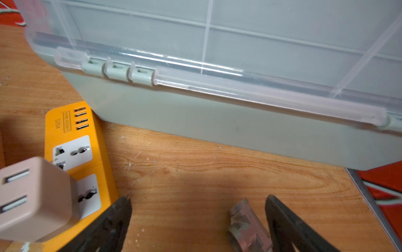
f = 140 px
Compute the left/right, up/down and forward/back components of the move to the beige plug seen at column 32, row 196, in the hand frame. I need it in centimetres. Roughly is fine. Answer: left: 10 cm, then up: 1 cm, then back: 1 cm
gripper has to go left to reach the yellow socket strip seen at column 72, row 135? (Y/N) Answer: Y
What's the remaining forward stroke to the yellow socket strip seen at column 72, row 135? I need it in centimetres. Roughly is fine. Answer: approximately 8 cm
